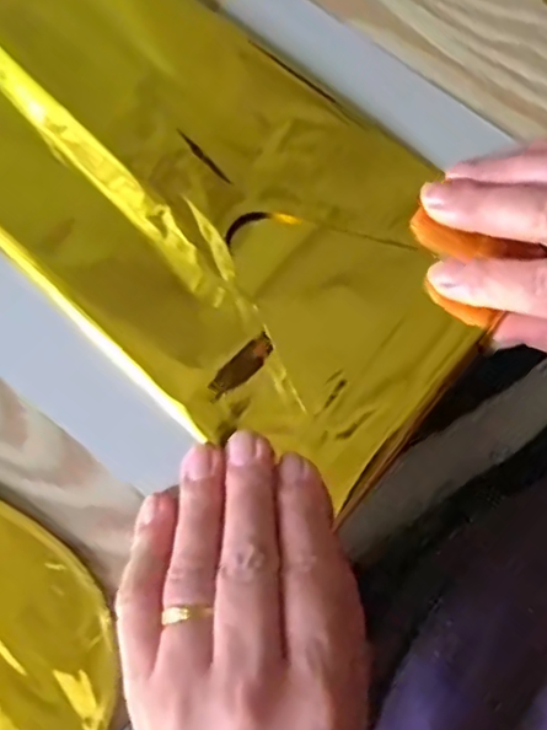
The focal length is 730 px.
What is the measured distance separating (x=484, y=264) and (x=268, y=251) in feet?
0.258

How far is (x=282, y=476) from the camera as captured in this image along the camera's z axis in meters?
0.247

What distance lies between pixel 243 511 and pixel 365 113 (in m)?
0.160

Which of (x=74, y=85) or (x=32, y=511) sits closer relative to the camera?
(x=32, y=511)

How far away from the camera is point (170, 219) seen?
279 millimetres

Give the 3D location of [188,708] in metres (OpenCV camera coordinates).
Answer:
(-0.023, 0.097, 0.205)

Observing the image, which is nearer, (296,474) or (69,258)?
(296,474)

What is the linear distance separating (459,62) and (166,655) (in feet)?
0.800

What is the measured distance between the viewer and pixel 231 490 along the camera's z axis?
244mm

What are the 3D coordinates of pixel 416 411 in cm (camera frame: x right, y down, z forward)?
(5.5, 1.8, 27.1)

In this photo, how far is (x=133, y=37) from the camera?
30.1 cm

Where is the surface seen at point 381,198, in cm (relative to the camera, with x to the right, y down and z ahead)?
(4.2, -6.2, 27.6)

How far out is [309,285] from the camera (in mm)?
270

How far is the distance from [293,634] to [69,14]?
0.251 m

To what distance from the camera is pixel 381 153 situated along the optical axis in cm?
28.0

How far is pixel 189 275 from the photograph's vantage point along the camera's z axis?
0.275 metres

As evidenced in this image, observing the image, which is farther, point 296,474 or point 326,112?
point 326,112

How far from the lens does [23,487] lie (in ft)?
0.870

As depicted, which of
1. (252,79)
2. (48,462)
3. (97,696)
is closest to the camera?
(97,696)

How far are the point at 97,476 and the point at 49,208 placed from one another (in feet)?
0.341

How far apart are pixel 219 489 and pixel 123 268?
9.3 cm

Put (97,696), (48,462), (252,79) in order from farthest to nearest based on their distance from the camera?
(252,79) > (48,462) > (97,696)

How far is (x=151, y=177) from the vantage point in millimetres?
285
